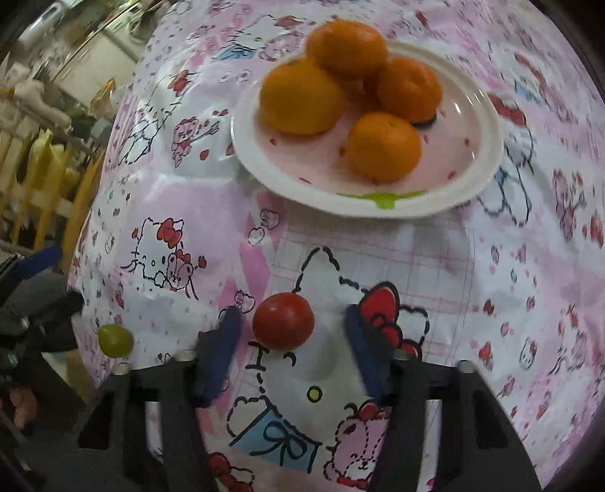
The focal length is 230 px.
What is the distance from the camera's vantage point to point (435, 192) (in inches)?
4.17

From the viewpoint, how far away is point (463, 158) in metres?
0.111

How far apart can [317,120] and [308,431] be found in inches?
7.44

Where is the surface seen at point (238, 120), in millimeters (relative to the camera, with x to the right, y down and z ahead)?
(-40, -99, 151)

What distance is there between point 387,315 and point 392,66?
14.5cm

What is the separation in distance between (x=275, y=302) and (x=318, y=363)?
4.3cm

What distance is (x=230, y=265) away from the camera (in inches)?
5.76

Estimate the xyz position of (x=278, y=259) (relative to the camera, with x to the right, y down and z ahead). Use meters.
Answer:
(-0.009, 0.005, 0.141)

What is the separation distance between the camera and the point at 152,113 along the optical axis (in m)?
0.194

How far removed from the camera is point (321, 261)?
0.133 m

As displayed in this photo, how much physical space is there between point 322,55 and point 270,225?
4.63 inches

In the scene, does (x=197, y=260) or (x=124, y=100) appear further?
(x=124, y=100)

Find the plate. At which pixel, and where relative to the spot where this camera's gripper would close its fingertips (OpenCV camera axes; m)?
(480, 151), offset (0.116, -0.099, -0.029)

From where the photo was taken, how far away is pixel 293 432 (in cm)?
10.4

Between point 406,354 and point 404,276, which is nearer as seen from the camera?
point 406,354

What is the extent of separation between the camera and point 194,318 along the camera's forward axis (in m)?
0.140

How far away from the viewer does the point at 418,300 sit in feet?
0.358

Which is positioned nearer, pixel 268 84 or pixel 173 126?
pixel 268 84
